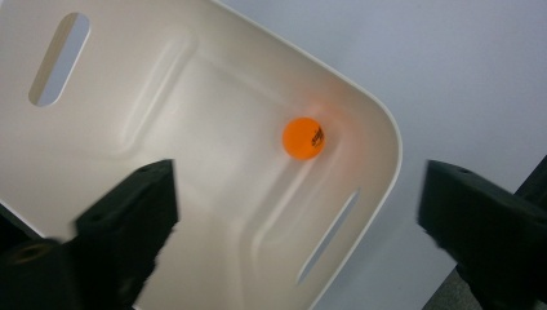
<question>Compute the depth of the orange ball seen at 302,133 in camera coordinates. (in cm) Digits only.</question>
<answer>28.9</answer>
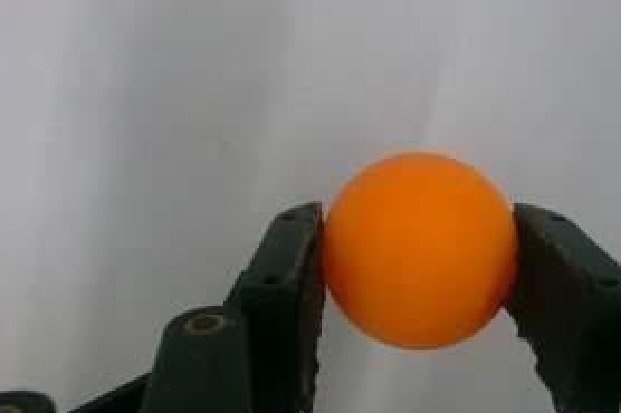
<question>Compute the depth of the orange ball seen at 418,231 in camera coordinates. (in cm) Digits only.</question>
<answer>7.6</answer>
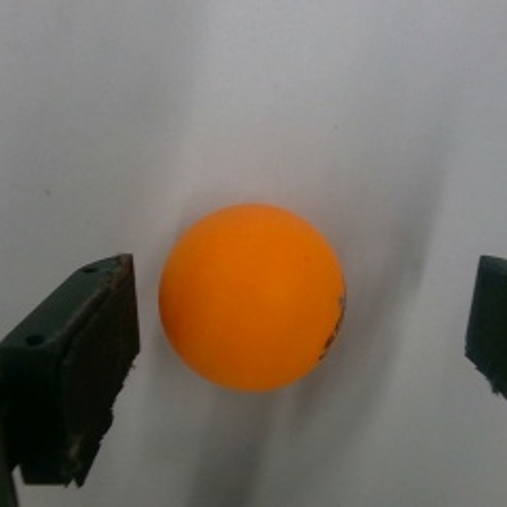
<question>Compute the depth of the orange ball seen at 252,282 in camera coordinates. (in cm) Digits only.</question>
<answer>8.8</answer>
